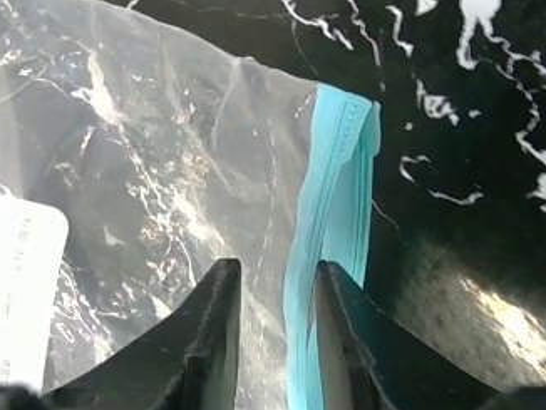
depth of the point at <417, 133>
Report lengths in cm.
17.0 centimetres or so.

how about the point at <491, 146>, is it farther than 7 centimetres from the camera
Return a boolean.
true

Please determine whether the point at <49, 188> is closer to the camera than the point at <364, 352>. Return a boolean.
false

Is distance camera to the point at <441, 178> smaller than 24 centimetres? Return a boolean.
true

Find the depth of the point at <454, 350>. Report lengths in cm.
It's 17.6 centimetres away.

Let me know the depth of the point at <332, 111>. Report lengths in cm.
The depth is 16.8 centimetres.

